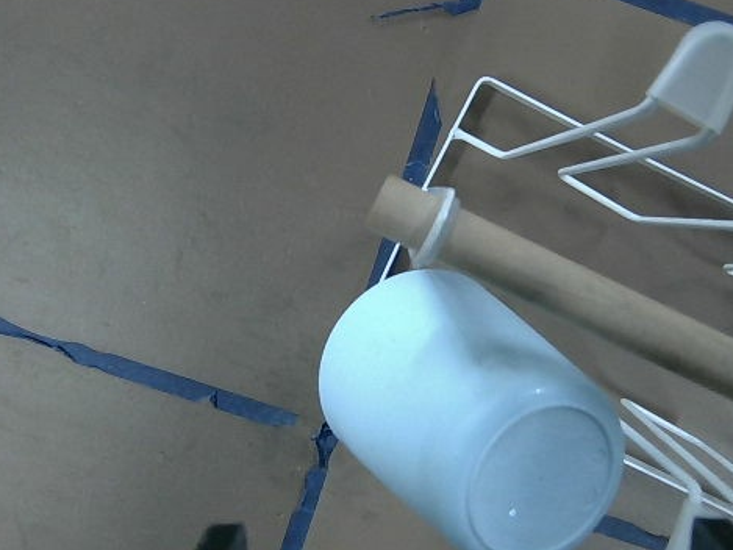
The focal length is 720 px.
depth to the spot at pixel (336, 182) (inches) = 13
the wooden rod near (658, 332) depth value (inches) = 6
measured depth of the spot at pixel (519, 292) (inches) = 7
